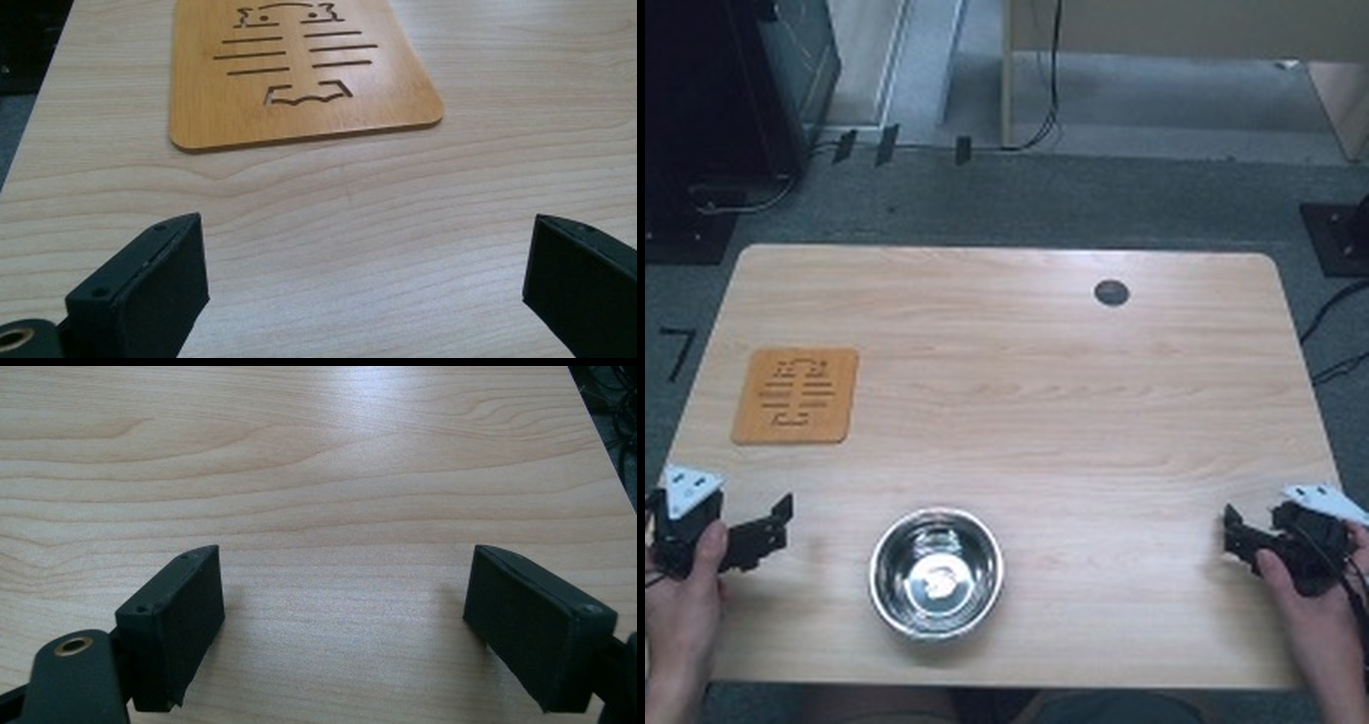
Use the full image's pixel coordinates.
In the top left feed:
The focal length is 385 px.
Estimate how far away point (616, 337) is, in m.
0.070
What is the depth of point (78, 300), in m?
0.061
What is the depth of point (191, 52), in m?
0.219
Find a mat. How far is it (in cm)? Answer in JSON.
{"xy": [300, 72], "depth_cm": 21.2}
